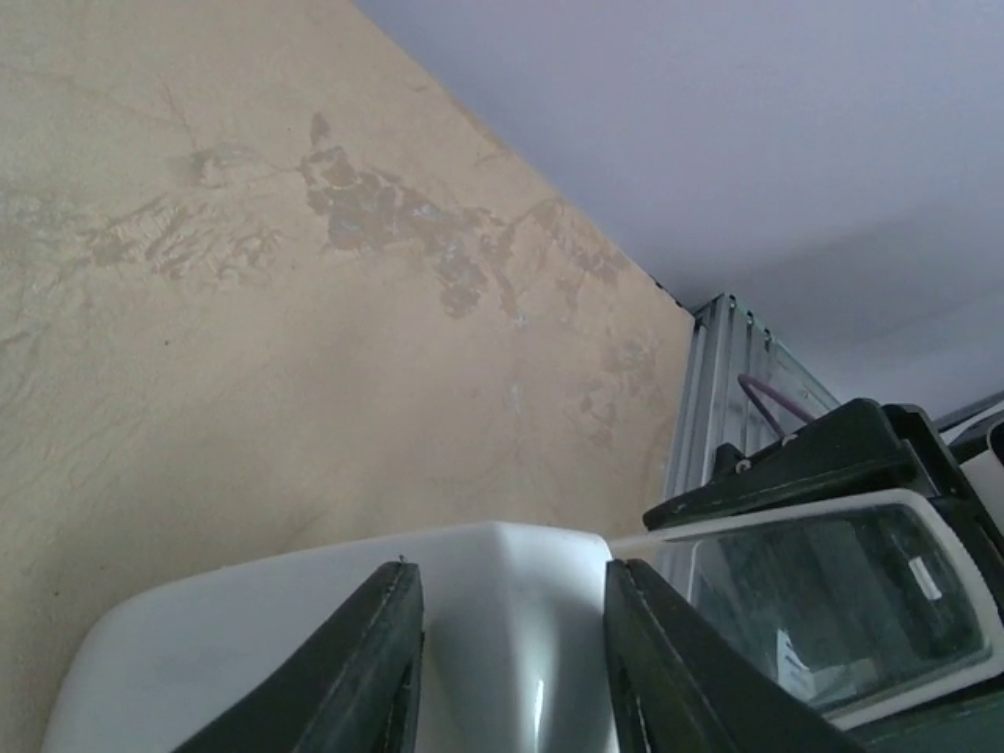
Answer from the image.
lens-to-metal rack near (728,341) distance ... 24.8 in.
